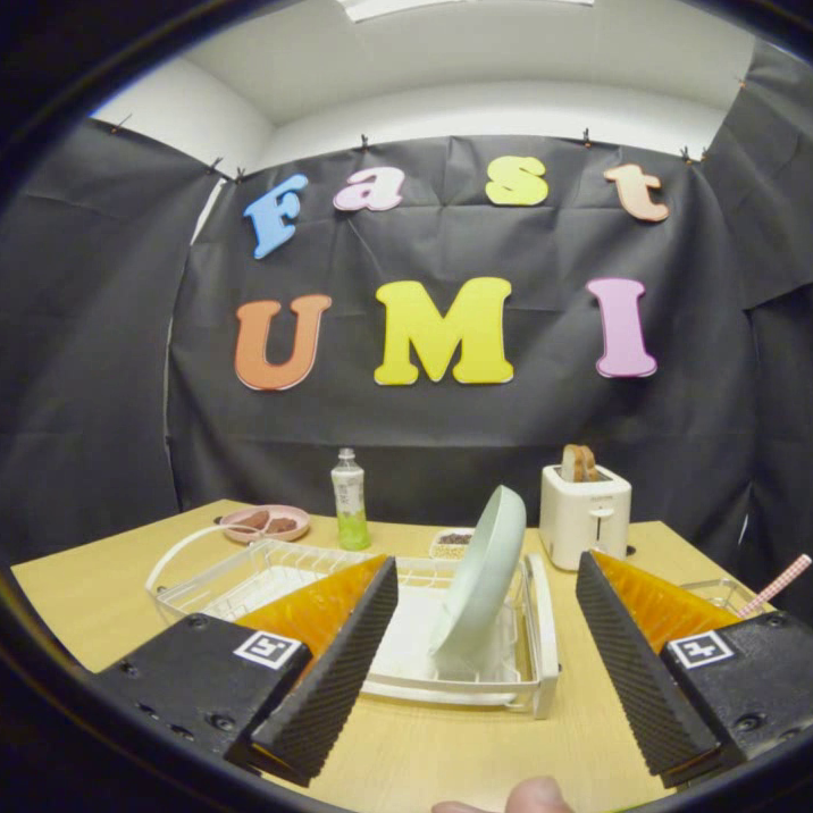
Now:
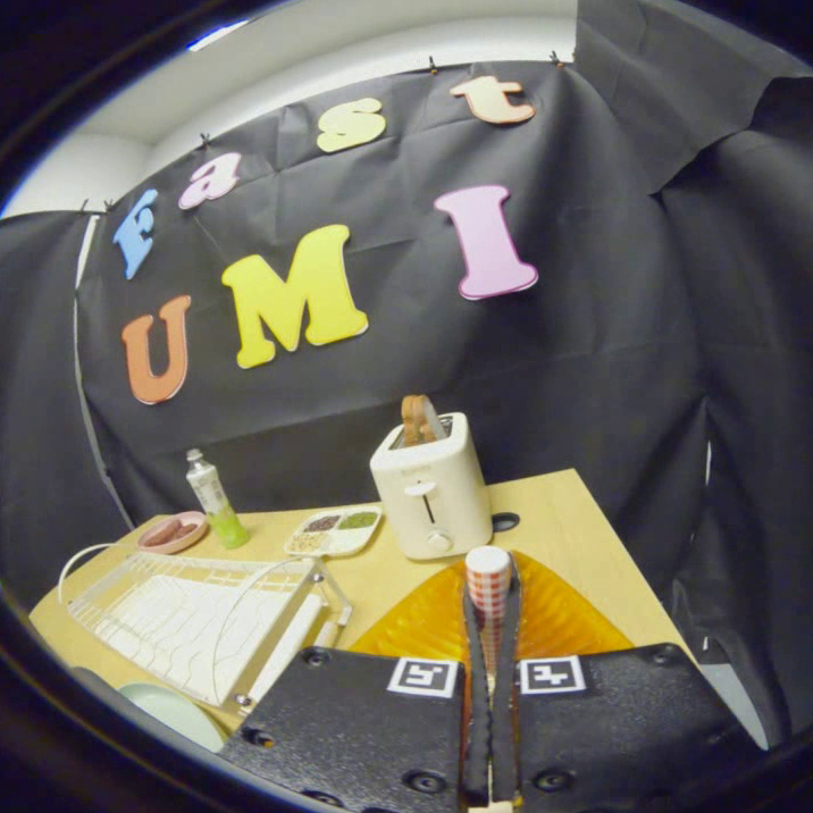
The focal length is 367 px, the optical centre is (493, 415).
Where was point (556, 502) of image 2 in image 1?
[657, 542]
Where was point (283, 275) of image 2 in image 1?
[442, 310]
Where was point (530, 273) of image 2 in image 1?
[652, 364]
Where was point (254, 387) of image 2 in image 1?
[384, 404]
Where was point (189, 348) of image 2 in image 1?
[319, 348]
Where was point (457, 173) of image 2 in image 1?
[603, 258]
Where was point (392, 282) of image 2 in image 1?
[539, 344]
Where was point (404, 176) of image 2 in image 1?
[560, 249]
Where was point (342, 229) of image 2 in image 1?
[505, 285]
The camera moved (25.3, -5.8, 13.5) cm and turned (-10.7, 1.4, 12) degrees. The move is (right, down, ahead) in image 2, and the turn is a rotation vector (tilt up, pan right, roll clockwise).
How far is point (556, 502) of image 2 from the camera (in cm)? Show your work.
In image 1: (657, 542)
Lens distortion: too large to triangulate
Depth by eye ≈ 54.5 cm
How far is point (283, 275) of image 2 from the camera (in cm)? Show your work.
In image 1: (442, 310)
Lens distortion: too large to triangulate
Depth by eye ≈ 68.2 cm
